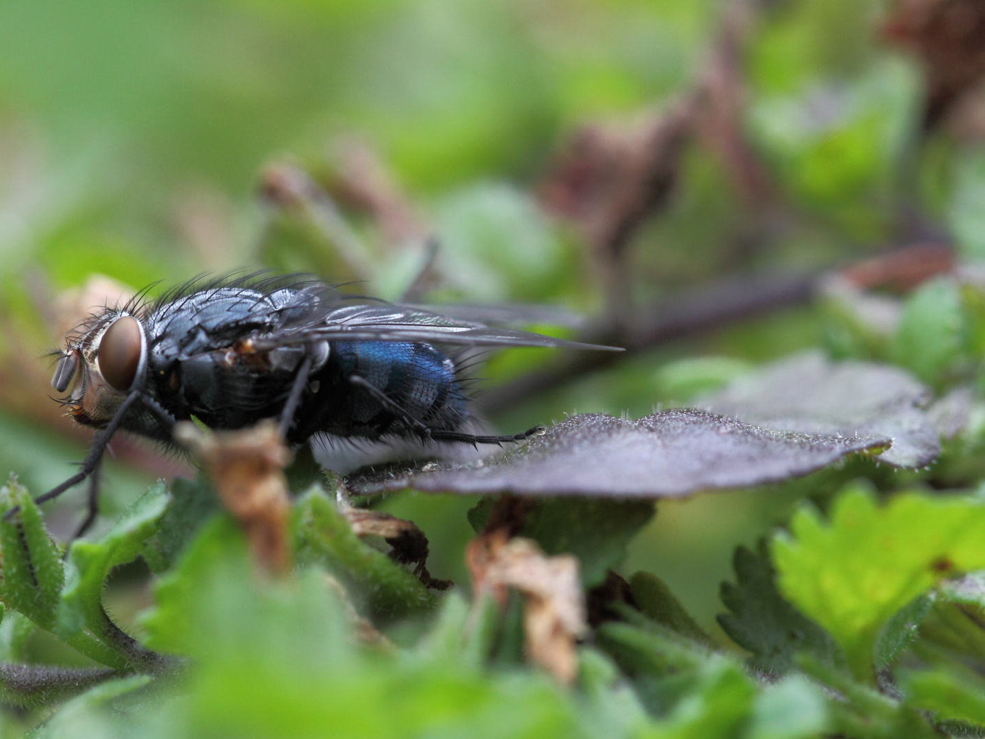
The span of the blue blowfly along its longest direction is 0.6 inches.
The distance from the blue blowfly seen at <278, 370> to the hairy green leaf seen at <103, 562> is 0.4 inches.
